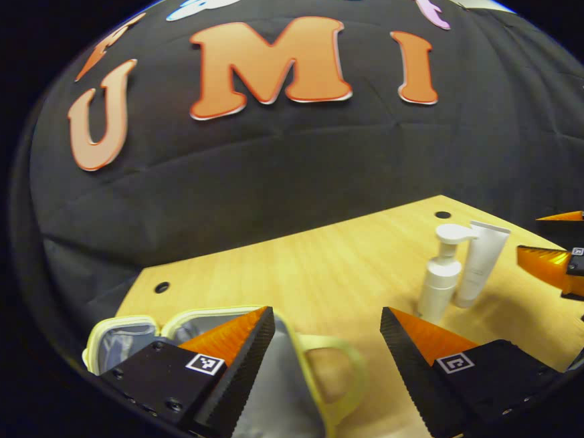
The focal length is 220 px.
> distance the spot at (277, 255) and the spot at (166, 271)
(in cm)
I'd say 38.2 cm.
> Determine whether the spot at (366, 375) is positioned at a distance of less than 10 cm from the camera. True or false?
False.
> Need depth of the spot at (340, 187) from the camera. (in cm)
Maybe 60.1 cm.
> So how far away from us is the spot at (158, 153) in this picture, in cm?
Close to 45.6 cm.
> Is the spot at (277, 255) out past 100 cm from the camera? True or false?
False.
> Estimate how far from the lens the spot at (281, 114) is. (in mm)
463 mm.
